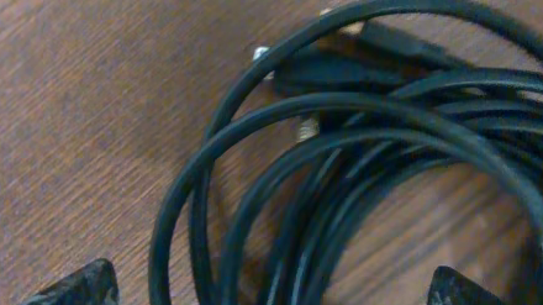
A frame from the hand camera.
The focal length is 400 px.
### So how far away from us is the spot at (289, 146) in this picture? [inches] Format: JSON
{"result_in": 5.4}

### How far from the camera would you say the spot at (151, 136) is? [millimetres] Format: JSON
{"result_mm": 138}

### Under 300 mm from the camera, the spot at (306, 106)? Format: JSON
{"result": true}

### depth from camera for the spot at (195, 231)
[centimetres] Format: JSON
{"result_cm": 12.3}

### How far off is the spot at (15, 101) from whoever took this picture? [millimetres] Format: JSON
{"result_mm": 140}

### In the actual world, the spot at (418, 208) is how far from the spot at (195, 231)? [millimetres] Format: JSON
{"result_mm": 74}

